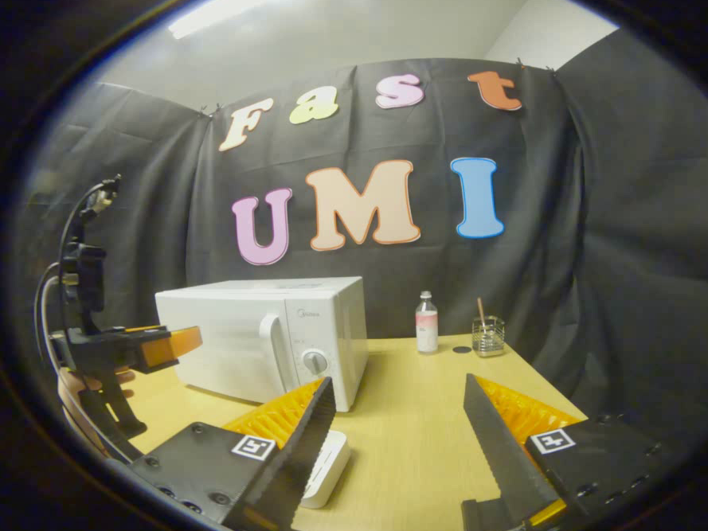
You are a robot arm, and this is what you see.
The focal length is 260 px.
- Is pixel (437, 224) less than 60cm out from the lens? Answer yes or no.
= No.
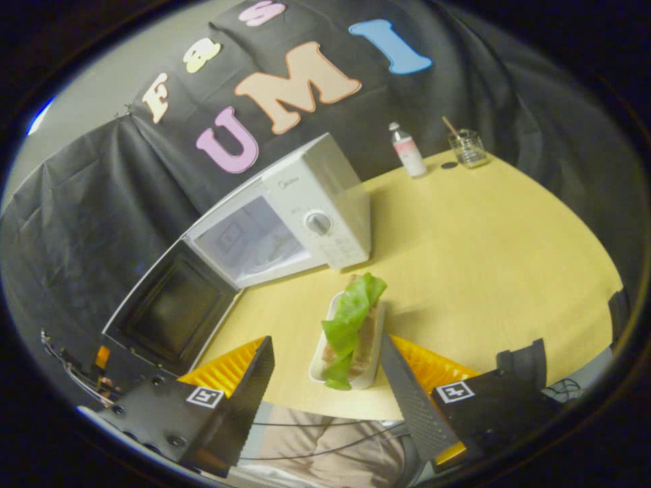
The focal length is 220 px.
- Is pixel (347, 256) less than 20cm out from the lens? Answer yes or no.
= No.
